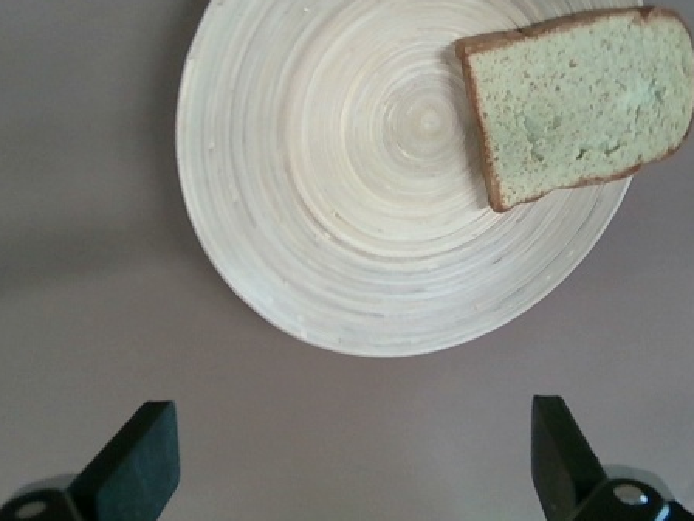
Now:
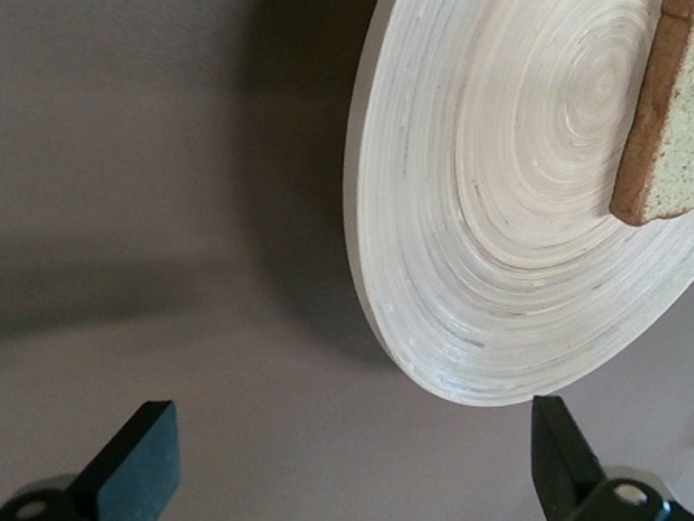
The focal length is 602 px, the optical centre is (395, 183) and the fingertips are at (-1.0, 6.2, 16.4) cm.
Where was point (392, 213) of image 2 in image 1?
[251, 247]
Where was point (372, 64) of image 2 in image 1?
[183, 183]
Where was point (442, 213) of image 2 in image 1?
[308, 237]
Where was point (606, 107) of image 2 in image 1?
[442, 134]
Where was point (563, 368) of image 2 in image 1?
[470, 325]
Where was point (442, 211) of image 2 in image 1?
[307, 236]
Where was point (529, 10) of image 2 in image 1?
[322, 104]
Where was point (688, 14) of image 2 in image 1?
[464, 61]
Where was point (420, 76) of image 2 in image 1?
[237, 172]
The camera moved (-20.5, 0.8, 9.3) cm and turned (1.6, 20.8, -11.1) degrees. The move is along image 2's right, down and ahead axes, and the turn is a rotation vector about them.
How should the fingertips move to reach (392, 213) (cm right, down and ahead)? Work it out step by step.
Same point in image 1: (251, 247)
Lens distortion: small
Without the rotation = (251, 247) rotated by (-1.6, -20.8, 11.1) degrees = (-29, 219)
Shift in x = -29 - 392 = -421 px
Pixels from centre = -29 - 395 = -424 px
Depth = (focal length * move right - pixels from centre * move ahead) / shift = (602 * (-20.5) - (-424) * 9.3) / (-421) = (-12341 - (-3943.2)) / (-421) = -8397.8 / (-421) = 19.9 cm
Right of the camera = (x - centre x) * depth / focal length = (392 - 395) * 19.9 / 602 = -0.1 cm
Down from the camera = (y - centre y) * depth / focal length = (213 - 183) * 19.9 / 602 = 1.0 cm
Offset = (right, down, depth) - fingertips = (-0.1, 1.0, 19.9) - (-1.0, 6.2, 16.4) = (0.9, -5.2, 3.5) cm
Between the fingers? no
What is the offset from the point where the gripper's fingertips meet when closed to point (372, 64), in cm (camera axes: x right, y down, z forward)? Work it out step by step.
Same point in image 1: (183, 183)
Lens distortion: small
Without the rotation = (183, 183) rotated by (-1.6, -20.8, 11.1) degrees = (-108, 127)
Shift in x = -108 - 372 = -480 px
Pixels from centre = -108 - 395 = -503 px
Depth = (focal length * move right - pixels from centre * move ahead) / shift = (602 * (-20.5) - (-503) * 9.3) / (-480) = (-12341 - (-4677.9)) / (-480) = -7663.1 / (-480) = 16.0 cm
Right of the camera = (x - centre x) * depth / focal length = (372 - 395) * 16.0 / 602 = -0.6 cm
Down from the camera = (y - centre y) * depth / focal length = (64 - 183) * 16.0 / 602 = -3.2 cm
Offset = (right, down, depth) - fingertips = (-0.6, -3.2, 16.0) - (-1.0, 6.2, 16.4) = (0.4, -9.4, -0.4) cm
Between the fingers? no
